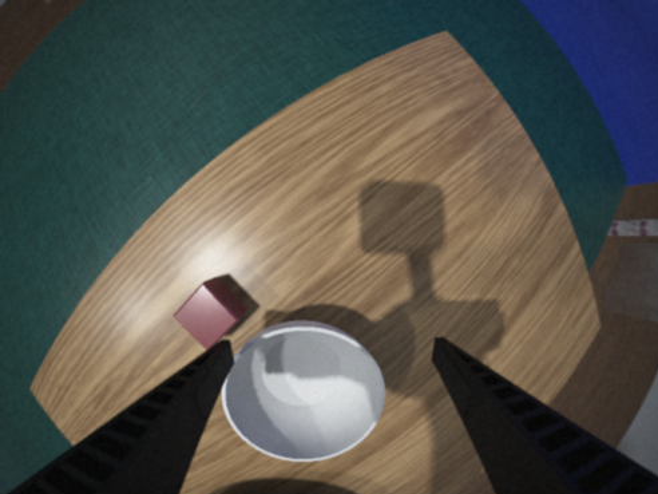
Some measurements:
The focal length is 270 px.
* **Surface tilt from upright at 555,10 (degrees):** 0°
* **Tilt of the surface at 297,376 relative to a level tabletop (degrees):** 0°
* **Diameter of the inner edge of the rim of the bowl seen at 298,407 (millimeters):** 90 mm
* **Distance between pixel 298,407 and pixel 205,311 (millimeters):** 98 mm
